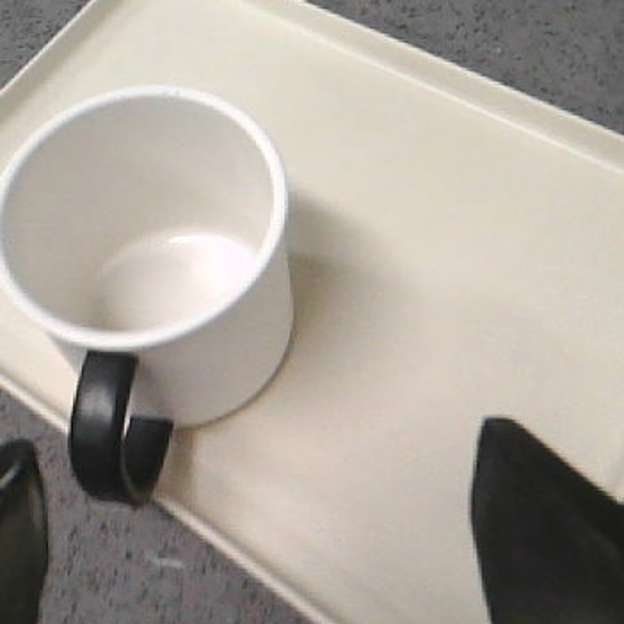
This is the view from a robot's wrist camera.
1. Which side of the handle at (x=116, y=447) do I nudge, left or right, so it ends up farther from the middle of the image? Format: JSON
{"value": "right"}
2. Someone facing the camera is told to glance toward the mug at (x=139, y=214). With 12 o'clock straight ahead, should they glance nearer 3 o'clock or 9 o'clock? Format: JSON
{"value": "3 o'clock"}
3. Which gripper side, left or right, should face away from the handle at (x=116, y=447) for a sideways push, as the camera sees it? Format: JSON
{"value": "right"}
4. If this photo were flipped vertically, would the mug at (x=139, y=214) appear on the left or right side of the gripper? Format: JSON
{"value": "left"}
